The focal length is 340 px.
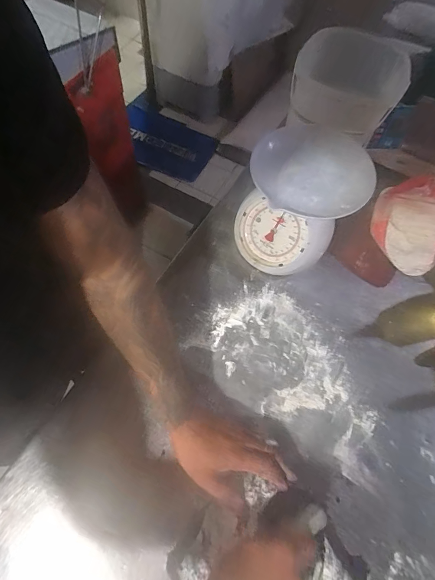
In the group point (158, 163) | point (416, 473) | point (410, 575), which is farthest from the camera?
point (158, 163)

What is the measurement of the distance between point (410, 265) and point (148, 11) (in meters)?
1.808

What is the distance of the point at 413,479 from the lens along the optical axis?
1.787 feet

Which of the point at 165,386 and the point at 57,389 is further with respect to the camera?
the point at 57,389

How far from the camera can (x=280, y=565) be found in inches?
13.74

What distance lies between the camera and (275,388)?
58.0 cm

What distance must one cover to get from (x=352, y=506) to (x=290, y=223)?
44.5 cm

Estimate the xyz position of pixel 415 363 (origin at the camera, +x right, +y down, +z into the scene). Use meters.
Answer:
(0.343, 0.127, 0.617)

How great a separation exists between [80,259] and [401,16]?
1697 mm

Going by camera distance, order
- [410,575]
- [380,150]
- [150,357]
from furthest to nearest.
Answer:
[380,150] > [410,575] > [150,357]

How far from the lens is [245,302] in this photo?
0.638 meters

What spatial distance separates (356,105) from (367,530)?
0.724 metres

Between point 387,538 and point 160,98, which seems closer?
point 387,538

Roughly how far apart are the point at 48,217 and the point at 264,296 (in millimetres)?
430

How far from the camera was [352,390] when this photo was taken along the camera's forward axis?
593mm

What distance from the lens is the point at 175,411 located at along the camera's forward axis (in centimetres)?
44.6

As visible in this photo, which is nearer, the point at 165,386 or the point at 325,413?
the point at 165,386

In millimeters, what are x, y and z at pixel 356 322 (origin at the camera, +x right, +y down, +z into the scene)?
(251, 57, 636)

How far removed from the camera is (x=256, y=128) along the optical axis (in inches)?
69.08

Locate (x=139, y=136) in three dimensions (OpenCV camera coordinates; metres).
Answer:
(-0.448, -0.886, 1.878)

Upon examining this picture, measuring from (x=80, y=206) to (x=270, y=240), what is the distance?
0.401 m

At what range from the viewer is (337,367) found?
1.989 ft

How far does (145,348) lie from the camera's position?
0.421 meters
